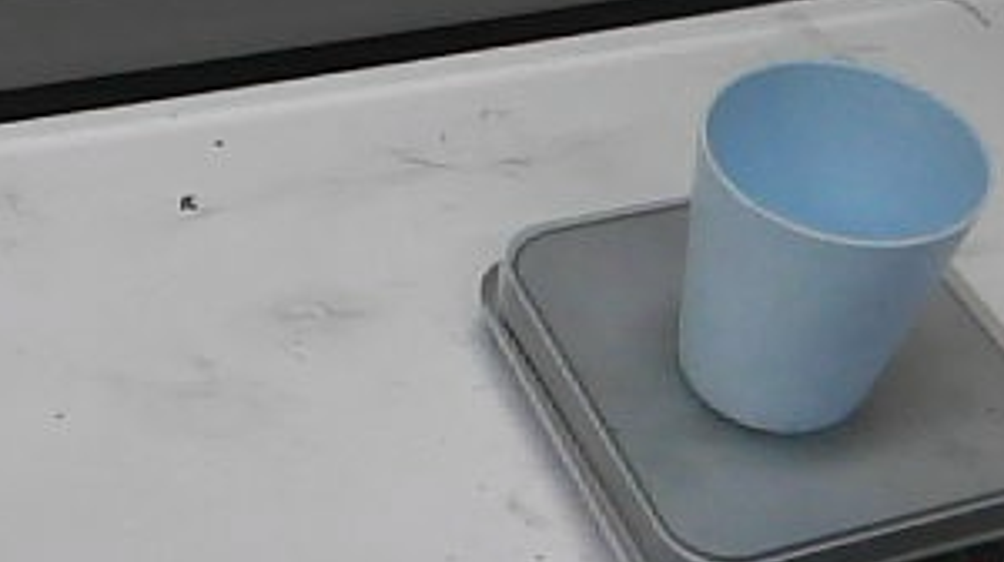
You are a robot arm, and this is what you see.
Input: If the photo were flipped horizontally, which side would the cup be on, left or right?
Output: left
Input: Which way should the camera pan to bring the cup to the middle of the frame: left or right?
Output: right
